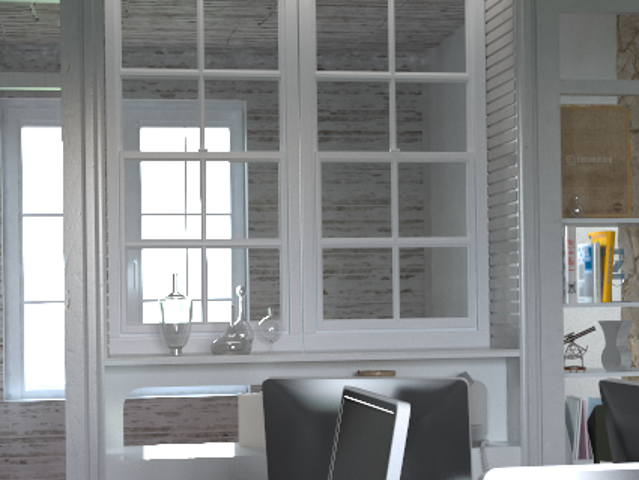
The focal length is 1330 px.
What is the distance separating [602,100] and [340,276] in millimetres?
1610

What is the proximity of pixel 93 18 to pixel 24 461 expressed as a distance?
4.27 m

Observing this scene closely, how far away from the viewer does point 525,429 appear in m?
4.80

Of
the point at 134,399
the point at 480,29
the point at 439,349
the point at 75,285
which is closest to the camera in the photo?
the point at 75,285

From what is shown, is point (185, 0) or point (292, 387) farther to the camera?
point (185, 0)

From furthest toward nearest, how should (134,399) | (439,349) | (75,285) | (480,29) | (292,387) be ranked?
(134,399)
(480,29)
(439,349)
(75,285)
(292,387)

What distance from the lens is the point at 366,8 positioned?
5136 millimetres

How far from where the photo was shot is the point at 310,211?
503 cm

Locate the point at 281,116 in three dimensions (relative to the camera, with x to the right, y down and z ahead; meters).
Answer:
(-0.14, -0.46, 5.05)

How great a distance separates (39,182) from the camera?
837 centimetres

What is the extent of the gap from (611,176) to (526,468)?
3.77m

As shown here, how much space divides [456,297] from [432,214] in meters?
0.33

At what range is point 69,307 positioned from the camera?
4524mm

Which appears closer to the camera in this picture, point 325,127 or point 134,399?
point 325,127

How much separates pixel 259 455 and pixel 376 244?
3.15 feet

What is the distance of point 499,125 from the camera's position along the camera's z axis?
503 cm

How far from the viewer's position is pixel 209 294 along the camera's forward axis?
4.97 m

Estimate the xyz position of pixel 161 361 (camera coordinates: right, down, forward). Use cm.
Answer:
(-55, 42, 458)

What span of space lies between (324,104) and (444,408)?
2.29 metres

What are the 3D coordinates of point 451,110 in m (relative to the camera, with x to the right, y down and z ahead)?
(0.51, -0.50, 5.18)

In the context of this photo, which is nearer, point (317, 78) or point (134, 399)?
point (317, 78)

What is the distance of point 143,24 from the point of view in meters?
4.98

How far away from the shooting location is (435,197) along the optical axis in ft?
16.9
